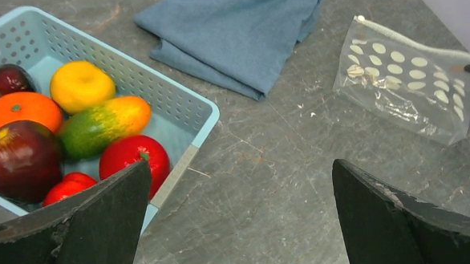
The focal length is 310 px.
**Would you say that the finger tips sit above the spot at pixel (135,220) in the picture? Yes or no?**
Yes.

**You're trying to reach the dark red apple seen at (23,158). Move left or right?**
My answer: left.

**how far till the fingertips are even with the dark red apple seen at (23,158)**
Approximately 8.5 cm.

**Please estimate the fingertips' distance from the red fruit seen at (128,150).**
roughly 22.7 cm

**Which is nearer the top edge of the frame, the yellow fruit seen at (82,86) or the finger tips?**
The yellow fruit seen at (82,86) is nearer the top of the frame than the finger tips.

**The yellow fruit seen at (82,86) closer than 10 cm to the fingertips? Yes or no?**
no

